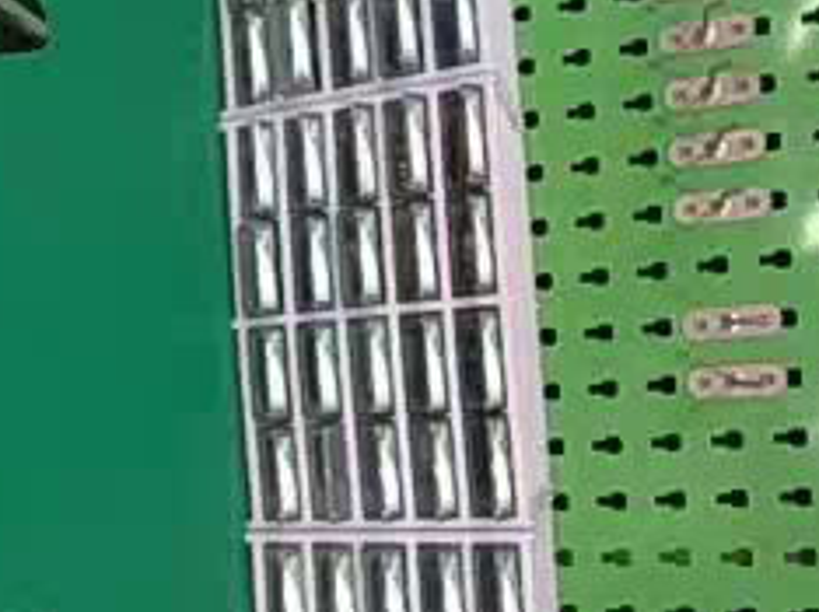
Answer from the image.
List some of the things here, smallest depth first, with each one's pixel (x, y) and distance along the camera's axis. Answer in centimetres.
1. beige metal hook plate: [747, 319], 63.6 cm
2. beige metal hook plate: [729, 379], 64.0 cm
3. beige metal hook plate: [733, 29], 64.1 cm
4. beige metal hook plate: [722, 204], 64.2 cm
5. beige metal hook plate: [722, 89], 64.3 cm
6. beige metal hook plate: [712, 148], 64.5 cm

